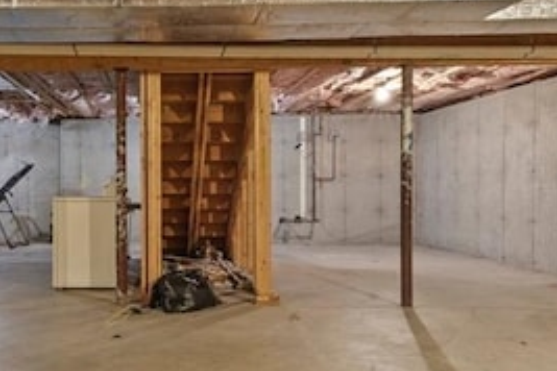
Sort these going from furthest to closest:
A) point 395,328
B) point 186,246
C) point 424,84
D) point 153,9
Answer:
point 424,84 → point 186,246 → point 395,328 → point 153,9

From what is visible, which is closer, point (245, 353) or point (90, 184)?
point (245, 353)

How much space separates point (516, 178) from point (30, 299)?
5.93 m

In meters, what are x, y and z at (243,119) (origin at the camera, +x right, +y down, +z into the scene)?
(-0.35, -0.59, 5.28)

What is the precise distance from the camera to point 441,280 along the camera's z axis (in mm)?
6338

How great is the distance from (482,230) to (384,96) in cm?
220

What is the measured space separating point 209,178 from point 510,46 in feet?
8.85

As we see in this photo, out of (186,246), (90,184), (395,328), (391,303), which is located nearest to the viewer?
(395,328)

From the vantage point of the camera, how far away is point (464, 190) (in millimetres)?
8947

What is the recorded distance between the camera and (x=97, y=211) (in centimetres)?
532

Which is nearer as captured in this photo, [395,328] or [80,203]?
[395,328]

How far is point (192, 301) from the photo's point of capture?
4362 mm

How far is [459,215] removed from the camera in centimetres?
904

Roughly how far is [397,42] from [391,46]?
59 mm

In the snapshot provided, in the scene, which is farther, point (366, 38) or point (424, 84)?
point (424, 84)

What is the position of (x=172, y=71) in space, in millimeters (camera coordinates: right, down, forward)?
(-864, -902, 4552)

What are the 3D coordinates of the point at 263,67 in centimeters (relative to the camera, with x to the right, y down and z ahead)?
(-15, -92, 464)

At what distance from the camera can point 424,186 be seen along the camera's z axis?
1001cm

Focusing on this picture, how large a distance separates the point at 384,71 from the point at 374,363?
4396mm

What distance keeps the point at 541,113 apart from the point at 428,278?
7.85 ft

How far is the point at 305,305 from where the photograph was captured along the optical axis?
4758mm

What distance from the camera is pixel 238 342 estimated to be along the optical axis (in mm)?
3522

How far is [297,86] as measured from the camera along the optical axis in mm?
7484
